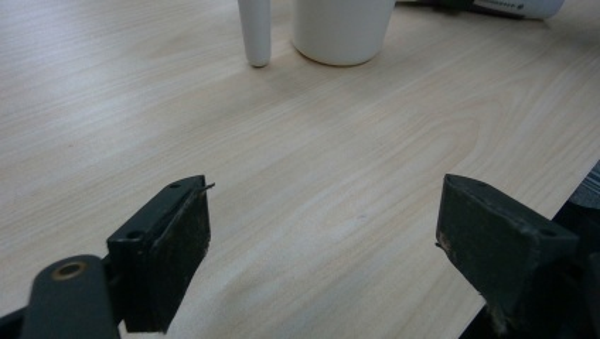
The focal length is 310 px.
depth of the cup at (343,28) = 197 millimetres
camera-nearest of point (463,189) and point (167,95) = Point (463,189)
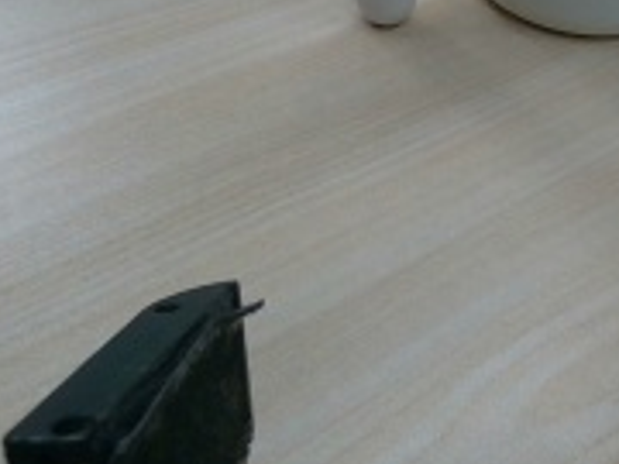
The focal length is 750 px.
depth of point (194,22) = 222 millimetres
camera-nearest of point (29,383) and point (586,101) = Point (29,383)
